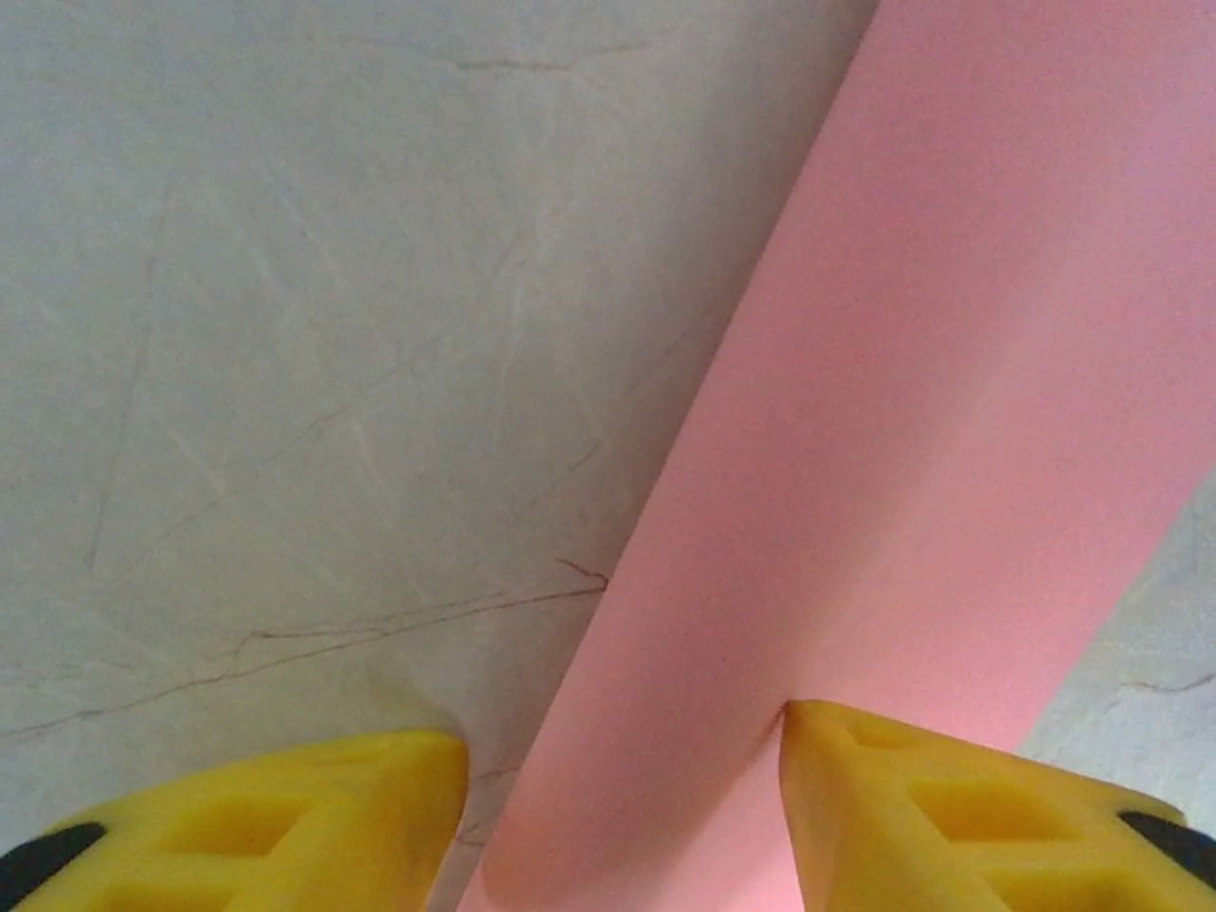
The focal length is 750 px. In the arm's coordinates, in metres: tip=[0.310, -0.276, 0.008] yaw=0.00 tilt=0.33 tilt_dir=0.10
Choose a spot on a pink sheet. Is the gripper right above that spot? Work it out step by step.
Pink sheet: at (947, 436)
Spot straight below the gripper: (603, 740)
Gap right in the picture ~ 0.036 m
Gap up in the picture ~ 0.039 m
Picture right, in the arm's axes = (cos(yaw), sin(yaw)) = (cos(0.00), sin(0.00)) = (1.000, 0.000)
Picture up, in the arm's axes = (-sin(yaw), cos(yaw)) = (0.000, 1.000)
Move = gap right * picture right + gap up * picture up = 0.036 * (1.000, 0.000) + 0.039 * (0.000, 1.000) = (0.036, 0.039) m
Target = tip + move = (0.310, -0.276) + (0.036, 0.039) = (0.346, -0.237) m
Distance to move = sqrt(0.036**2 + 0.039**2) = 0.053 m
Lined up (within 0.02 m)? 0.053 >= 0.02, so no
